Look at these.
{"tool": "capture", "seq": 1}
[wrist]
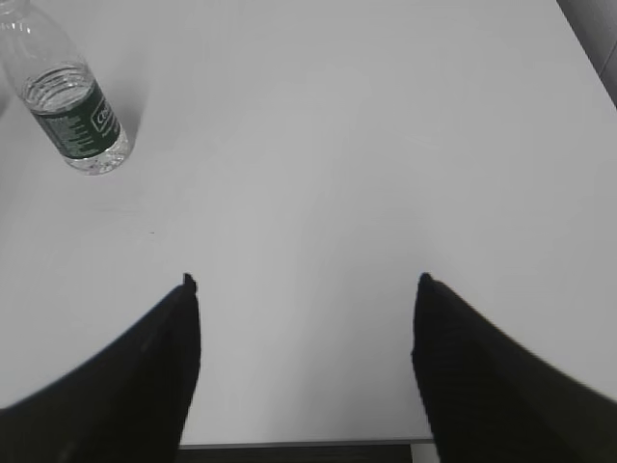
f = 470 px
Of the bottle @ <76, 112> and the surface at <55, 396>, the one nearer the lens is the surface at <55, 396>.
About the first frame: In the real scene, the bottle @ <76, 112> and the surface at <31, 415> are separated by 38.0 centimeters, point to point.
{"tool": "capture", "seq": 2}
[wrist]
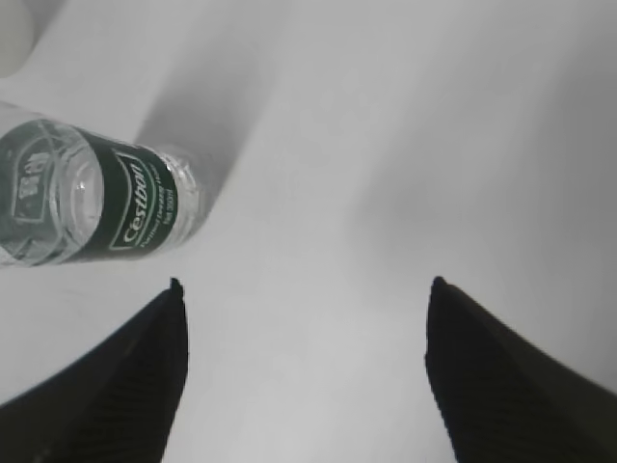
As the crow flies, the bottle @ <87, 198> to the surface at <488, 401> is 14.8 centimeters.
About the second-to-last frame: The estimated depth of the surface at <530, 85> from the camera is 52.0 centimeters.
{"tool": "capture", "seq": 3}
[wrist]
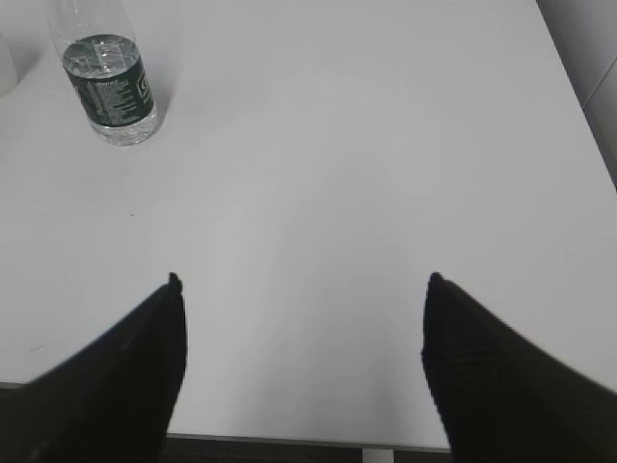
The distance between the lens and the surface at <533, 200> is 43.4 centimeters.
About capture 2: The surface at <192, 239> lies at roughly 27.6 centimeters from the camera.
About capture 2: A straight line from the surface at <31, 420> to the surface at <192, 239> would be 21.2 centimeters long.
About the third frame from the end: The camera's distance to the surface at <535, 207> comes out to 42.3 centimeters.
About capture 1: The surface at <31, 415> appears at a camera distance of 6.8 centimeters.
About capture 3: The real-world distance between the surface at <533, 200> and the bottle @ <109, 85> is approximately 38.4 centimeters.
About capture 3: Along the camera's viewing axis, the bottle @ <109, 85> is 39.5 centimeters out.
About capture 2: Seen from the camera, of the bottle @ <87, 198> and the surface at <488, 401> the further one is the bottle @ <87, 198>.
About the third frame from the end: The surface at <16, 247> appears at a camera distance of 41.3 centimeters.
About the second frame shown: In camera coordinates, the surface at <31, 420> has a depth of 6.7 centimeters.
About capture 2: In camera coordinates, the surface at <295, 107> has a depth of 26.3 centimeters.
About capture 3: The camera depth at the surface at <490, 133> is 47.8 centimeters.
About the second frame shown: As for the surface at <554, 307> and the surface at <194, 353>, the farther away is the surface at <194, 353>.
